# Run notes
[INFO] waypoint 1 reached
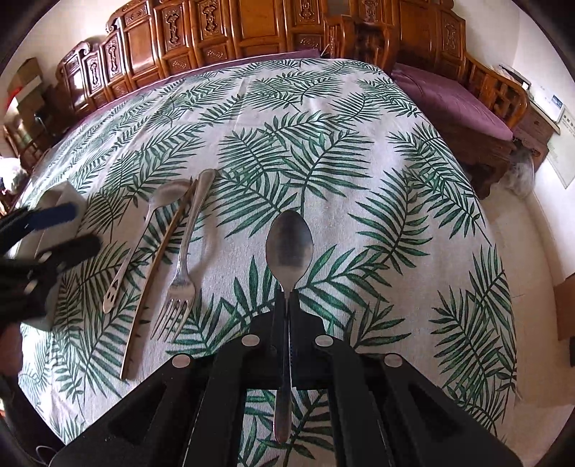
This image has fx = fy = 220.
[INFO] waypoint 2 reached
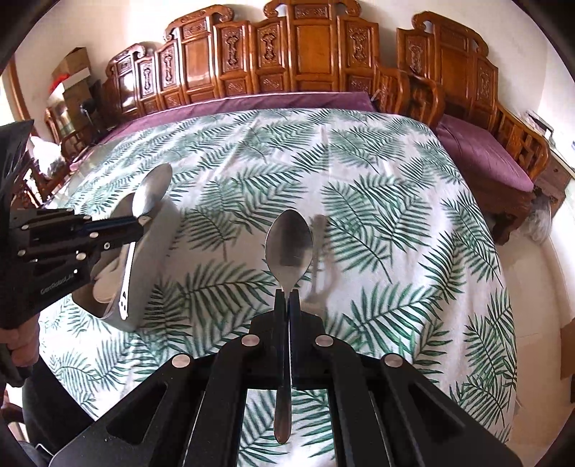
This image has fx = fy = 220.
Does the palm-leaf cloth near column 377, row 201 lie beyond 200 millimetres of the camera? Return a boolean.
true
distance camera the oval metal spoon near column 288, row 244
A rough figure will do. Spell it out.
one hundred thirty-five millimetres
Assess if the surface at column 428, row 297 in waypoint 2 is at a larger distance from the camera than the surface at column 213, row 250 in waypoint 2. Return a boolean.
false
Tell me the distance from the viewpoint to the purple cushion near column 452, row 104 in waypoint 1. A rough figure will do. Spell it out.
four hundred eighty-one millimetres
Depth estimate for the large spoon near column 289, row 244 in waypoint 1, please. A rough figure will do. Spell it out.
one hundred thirty-five millimetres
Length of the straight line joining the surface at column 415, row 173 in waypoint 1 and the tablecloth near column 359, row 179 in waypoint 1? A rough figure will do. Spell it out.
seventy-two millimetres
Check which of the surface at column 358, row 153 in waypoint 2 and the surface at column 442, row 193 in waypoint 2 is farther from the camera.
the surface at column 358, row 153 in waypoint 2
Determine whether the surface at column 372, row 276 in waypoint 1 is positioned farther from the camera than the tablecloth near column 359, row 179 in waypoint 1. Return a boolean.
false
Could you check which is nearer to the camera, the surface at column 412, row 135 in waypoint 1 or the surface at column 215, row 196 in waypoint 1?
the surface at column 215, row 196 in waypoint 1
